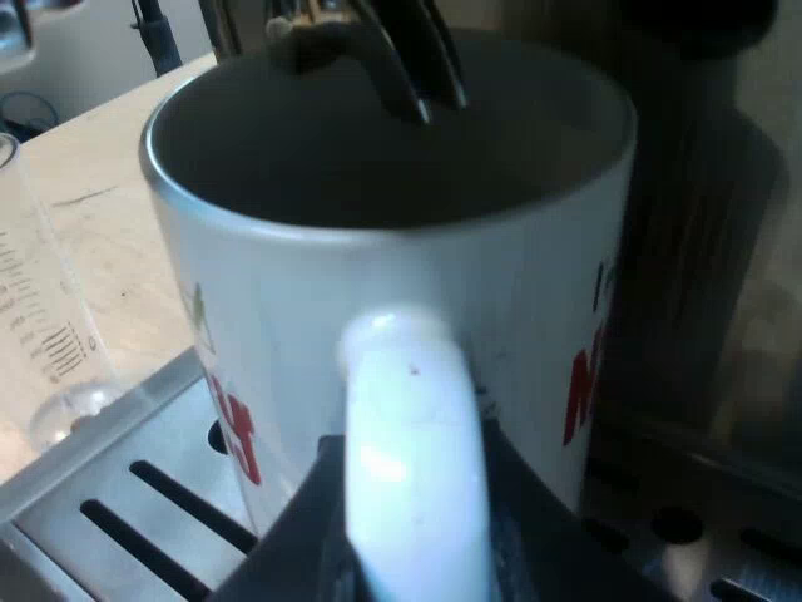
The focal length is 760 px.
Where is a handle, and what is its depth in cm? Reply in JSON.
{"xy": [416, 482], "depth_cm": 8.7}
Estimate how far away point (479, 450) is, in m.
0.092
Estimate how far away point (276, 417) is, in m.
0.132
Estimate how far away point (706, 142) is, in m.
0.142
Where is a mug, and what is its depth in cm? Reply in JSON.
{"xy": [405, 275], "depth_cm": 11.2}
